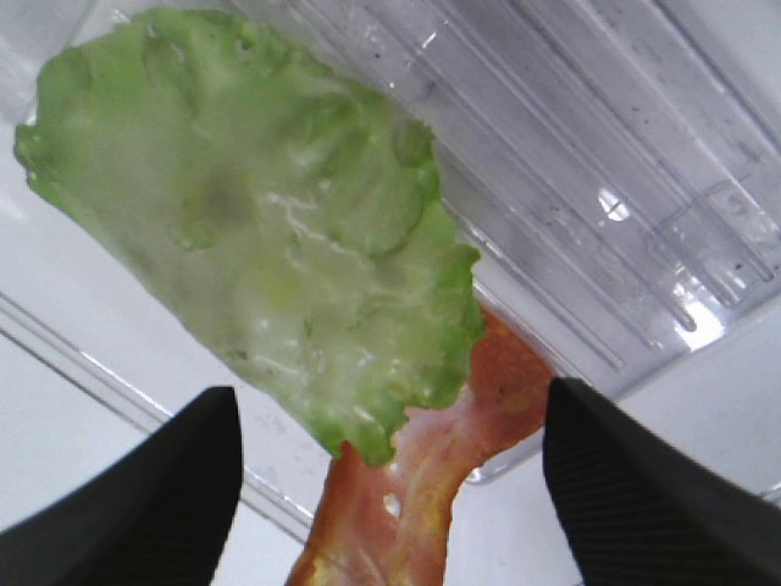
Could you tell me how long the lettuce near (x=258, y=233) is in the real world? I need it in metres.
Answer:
0.106
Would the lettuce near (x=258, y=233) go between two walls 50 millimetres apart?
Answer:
nope
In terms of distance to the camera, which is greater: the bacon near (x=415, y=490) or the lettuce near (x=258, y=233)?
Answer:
bacon
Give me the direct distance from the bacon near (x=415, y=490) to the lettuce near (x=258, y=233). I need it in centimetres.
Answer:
9.4
